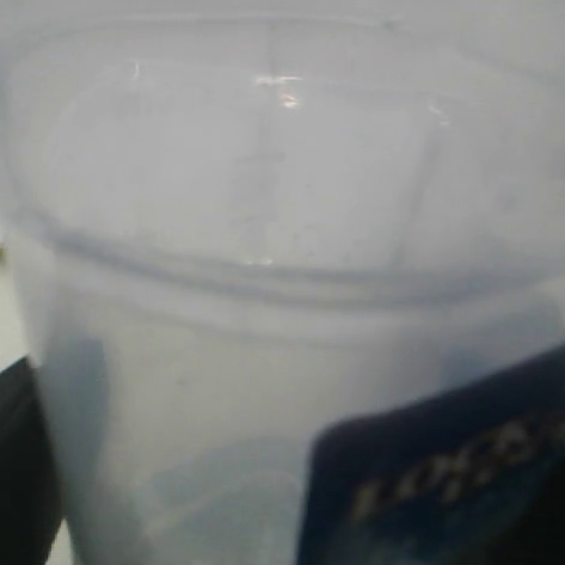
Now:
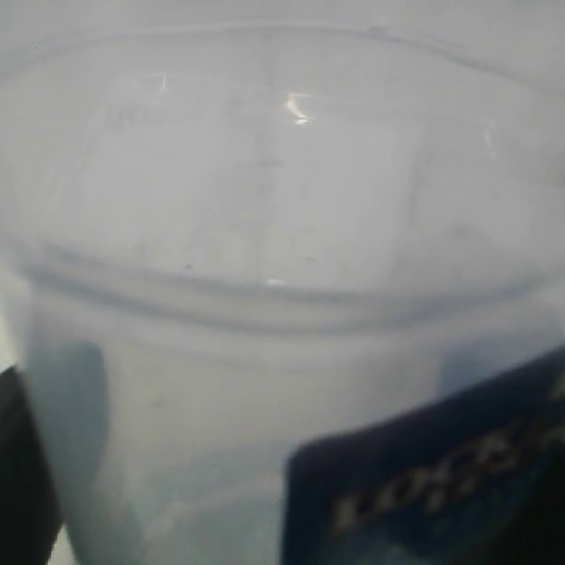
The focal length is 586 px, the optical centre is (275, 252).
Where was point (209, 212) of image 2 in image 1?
[178, 200]
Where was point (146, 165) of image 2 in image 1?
[112, 155]
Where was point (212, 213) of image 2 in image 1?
[180, 201]
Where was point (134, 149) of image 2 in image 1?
[100, 139]
